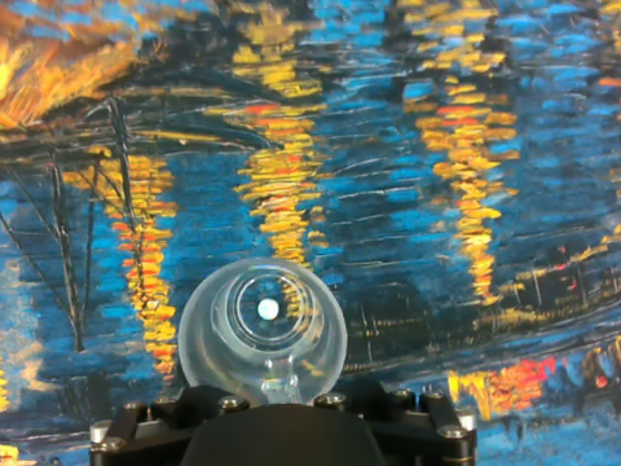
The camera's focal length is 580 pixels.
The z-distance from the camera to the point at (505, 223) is 0.452 m.
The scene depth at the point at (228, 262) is 0.445 m.
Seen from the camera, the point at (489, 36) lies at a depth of 0.450 m.
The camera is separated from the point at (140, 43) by 0.440 m.
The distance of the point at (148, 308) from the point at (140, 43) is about 0.201 m.
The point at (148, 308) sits 0.443 m from the camera.
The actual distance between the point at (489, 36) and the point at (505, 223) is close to 0.141 m.
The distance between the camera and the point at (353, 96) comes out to 0.447 m.
